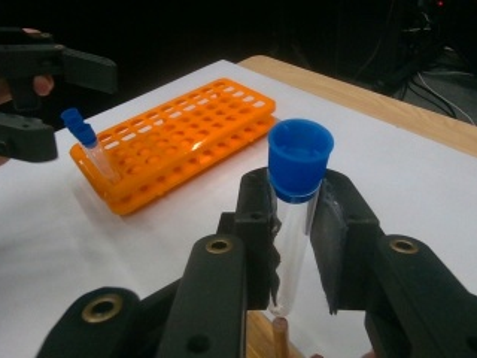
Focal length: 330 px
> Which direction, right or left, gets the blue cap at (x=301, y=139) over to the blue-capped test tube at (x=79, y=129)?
left
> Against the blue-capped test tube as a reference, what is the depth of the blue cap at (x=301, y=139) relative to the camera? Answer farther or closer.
closer
